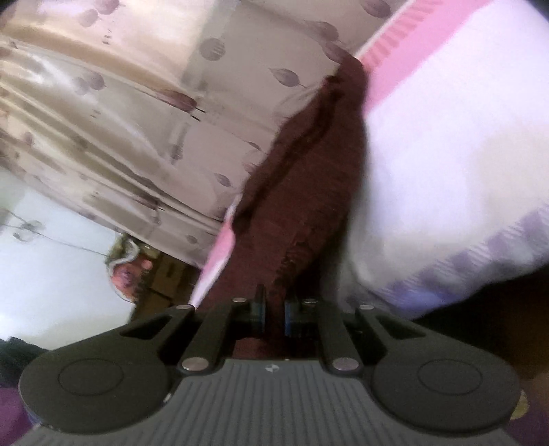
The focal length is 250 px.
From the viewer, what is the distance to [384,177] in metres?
0.211

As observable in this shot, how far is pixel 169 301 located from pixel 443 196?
1422mm

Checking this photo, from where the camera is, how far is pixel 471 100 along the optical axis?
13.5 centimetres

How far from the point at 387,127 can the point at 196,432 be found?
0.956ft

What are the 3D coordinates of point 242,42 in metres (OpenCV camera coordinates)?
(-0.081, -0.510, 0.558)

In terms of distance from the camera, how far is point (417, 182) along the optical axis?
0.168 meters

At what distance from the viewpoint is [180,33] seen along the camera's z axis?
1.798 feet

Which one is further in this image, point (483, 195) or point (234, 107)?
point (234, 107)

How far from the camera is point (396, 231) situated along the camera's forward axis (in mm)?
170

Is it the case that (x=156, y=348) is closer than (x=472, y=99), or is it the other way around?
(x=156, y=348)

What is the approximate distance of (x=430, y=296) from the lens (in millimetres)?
140

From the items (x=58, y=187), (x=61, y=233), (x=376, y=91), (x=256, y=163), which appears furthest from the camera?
(x=61, y=233)

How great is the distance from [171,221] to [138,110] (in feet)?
2.081

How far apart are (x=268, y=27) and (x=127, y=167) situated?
80.1cm

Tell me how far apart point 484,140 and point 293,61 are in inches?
24.20

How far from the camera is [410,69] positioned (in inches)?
9.55

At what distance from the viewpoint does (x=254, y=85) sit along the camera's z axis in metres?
0.664

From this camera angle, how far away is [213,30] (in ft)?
1.751

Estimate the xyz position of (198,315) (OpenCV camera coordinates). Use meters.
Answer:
(-0.027, 0.031, 0.088)

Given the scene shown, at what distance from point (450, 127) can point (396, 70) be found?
0.197 m

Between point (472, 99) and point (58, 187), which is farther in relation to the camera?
point (58, 187)

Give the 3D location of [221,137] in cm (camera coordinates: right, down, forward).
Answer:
(-17.8, -32.6, 84.8)

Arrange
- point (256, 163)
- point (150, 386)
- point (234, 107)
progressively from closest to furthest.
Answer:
point (150, 386)
point (234, 107)
point (256, 163)
